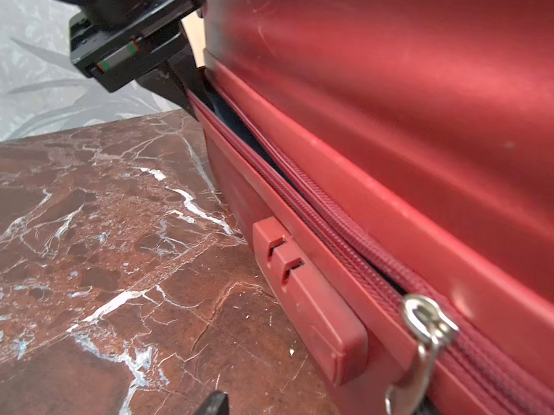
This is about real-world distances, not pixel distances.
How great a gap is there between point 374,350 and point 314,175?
0.202 ft

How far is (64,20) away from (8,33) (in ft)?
0.255

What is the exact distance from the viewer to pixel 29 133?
569mm

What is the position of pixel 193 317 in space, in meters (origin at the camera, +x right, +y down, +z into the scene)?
(-0.062, 0.079, 0.234)

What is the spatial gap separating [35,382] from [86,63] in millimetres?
198

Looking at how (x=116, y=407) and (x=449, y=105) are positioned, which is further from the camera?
(x=116, y=407)

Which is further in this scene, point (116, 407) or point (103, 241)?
point (103, 241)

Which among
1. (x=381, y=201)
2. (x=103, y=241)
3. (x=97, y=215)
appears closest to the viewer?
(x=381, y=201)

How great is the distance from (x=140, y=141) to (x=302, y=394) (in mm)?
443

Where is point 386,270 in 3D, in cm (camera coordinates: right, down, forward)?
(3.1, 1.7, 8.1)

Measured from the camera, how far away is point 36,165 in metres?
0.434

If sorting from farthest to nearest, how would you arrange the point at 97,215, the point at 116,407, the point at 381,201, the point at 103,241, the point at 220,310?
the point at 97,215, the point at 103,241, the point at 220,310, the point at 116,407, the point at 381,201

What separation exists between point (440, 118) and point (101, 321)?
25.4 centimetres

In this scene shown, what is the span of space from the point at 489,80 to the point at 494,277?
1.48 inches

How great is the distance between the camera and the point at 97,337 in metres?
0.222

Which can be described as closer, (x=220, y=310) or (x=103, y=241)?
(x=220, y=310)

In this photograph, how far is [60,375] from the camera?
200mm

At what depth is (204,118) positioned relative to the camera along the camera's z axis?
25.5 centimetres

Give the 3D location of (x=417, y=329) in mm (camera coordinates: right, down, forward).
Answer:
(35, 28, 68)

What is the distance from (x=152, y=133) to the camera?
0.541 metres

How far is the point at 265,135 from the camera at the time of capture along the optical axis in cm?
16.8

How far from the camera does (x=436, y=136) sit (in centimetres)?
6.4

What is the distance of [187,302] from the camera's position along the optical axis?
9.65 inches
